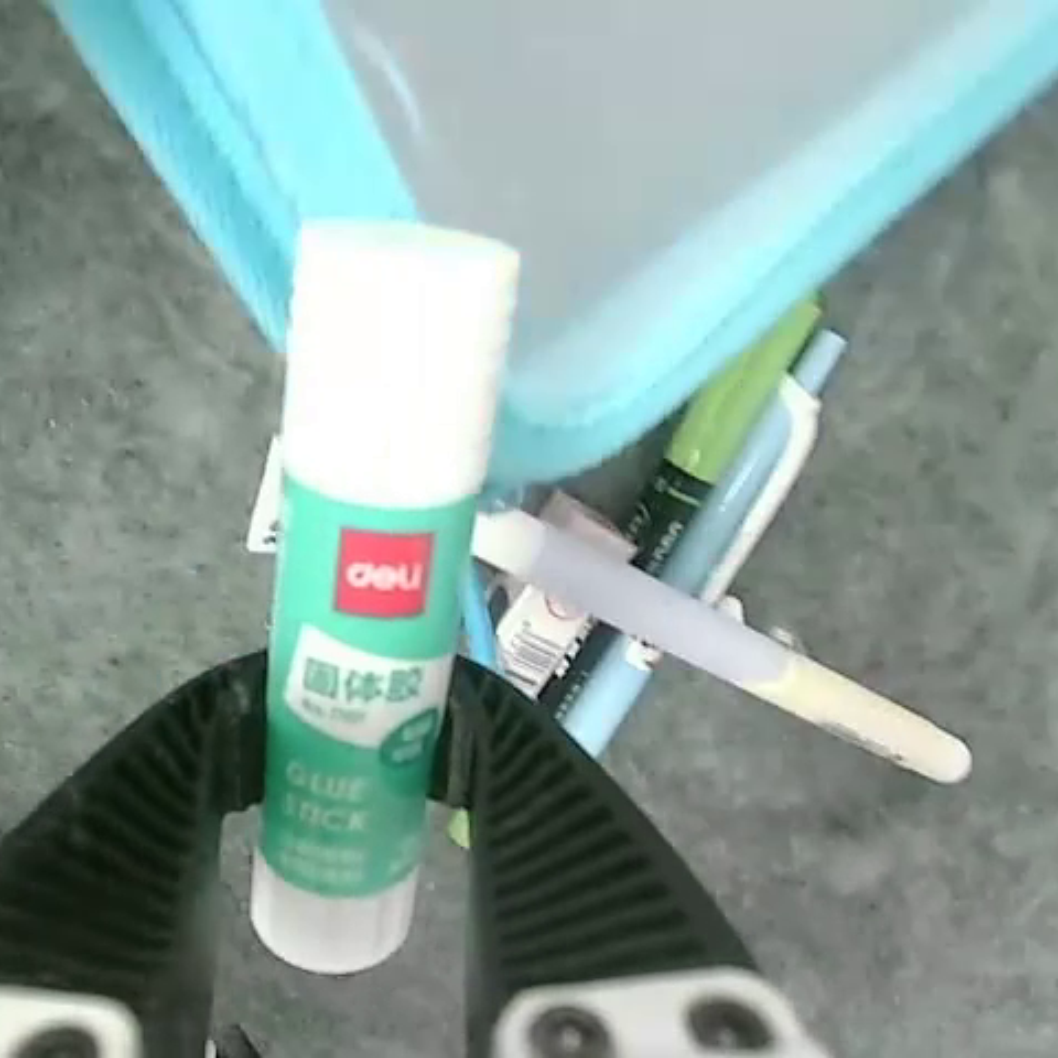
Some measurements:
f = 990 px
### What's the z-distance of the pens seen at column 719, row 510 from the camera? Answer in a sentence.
Along the camera's viewing axis, the pens seen at column 719, row 510 are 20.0 centimeters out.

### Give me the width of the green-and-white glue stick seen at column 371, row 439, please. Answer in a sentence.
The width across the green-and-white glue stick seen at column 371, row 439 works out to 2.1 centimeters.

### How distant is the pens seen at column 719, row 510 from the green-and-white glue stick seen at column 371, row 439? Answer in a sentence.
The segment joining the green-and-white glue stick seen at column 371, row 439 and the pens seen at column 719, row 510 has a length of 12.2 centimeters.

